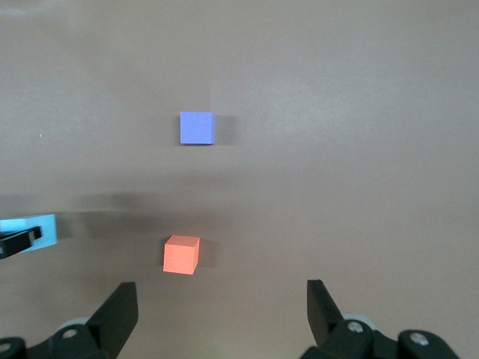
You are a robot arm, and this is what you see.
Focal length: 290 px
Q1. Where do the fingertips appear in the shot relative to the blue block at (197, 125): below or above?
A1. below

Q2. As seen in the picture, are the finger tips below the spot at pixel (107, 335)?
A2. no

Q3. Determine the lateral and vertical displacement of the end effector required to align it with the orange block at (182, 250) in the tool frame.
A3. 10.6 centimetres left, 13.2 centimetres down

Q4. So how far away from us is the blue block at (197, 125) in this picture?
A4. approximately 54.9 centimetres

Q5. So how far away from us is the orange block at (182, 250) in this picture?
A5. approximately 59.2 centimetres

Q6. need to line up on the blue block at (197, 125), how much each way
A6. 6.9 centimetres left, 11.9 centimetres up

